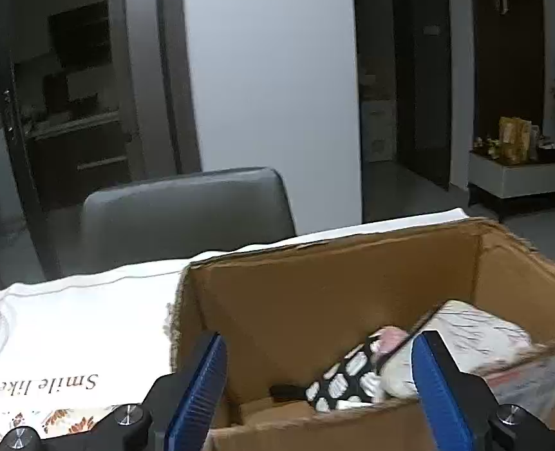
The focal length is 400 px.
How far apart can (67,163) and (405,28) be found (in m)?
3.111

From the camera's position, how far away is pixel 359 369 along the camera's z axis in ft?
0.882

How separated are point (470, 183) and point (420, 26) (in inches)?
53.92

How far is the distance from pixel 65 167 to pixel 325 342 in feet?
11.178

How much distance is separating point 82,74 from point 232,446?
3.703m

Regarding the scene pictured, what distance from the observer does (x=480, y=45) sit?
6.824 ft

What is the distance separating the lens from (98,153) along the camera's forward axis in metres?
3.082

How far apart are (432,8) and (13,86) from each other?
2734 mm

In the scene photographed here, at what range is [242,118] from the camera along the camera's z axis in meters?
1.343

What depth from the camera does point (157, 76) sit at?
1342 millimetres

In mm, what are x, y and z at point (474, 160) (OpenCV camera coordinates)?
(1253, -426, 2291)

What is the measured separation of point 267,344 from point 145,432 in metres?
0.227

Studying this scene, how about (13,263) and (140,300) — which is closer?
(140,300)

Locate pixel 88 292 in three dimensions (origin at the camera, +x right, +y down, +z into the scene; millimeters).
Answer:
(-284, 97, 539)

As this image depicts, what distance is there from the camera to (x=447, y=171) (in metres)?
2.759

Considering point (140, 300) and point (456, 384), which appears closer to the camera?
point (456, 384)

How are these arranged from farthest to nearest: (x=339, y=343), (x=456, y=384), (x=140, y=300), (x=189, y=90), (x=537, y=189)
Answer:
(x=537, y=189) → (x=189, y=90) → (x=140, y=300) → (x=339, y=343) → (x=456, y=384)

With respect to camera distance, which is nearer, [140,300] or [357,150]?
[140,300]

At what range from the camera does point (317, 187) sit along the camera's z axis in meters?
1.489

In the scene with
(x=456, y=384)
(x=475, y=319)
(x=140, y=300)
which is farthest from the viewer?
(x=140, y=300)

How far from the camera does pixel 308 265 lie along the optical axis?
0.275 m

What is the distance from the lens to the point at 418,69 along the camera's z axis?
2.925 metres

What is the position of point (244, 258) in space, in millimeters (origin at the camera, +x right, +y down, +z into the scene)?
(-22, 23, 270)
